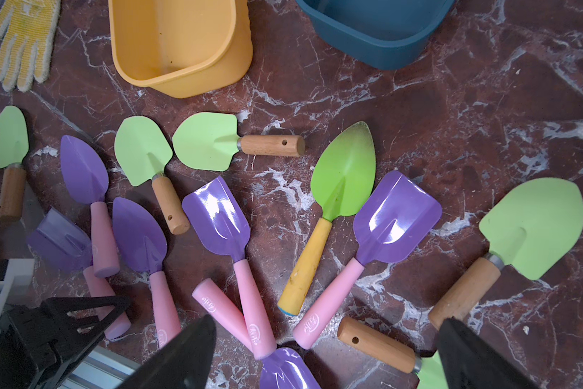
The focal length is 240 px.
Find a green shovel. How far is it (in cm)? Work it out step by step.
Position in the image: (531, 227)
Edge pixels: (431, 322), (577, 186)
Size in pixels = sqrt((577 - 431)^2 + (322 - 186)^2) = 200 px
Actual size ≈ 19.4 cm
Depth = focal length * actual size / size in pixels = 240 * 19.4 / 200 = 23.3 cm
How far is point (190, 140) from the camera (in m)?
0.330
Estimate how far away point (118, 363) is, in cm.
33.2
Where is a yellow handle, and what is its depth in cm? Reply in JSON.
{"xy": [290, 302], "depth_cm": 25.3}
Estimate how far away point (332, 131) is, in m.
0.297
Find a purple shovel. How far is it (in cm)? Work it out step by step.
Position in the image: (398, 215)
Edge pixels: (298, 343), (419, 188)
Size in pixels = sqrt((419 - 298)^2 + (343 - 188)^2) = 197 px
Actual size ≈ 19.8 cm
Depth = focal length * actual size / size in pixels = 240 * 19.8 / 197 = 24.1 cm
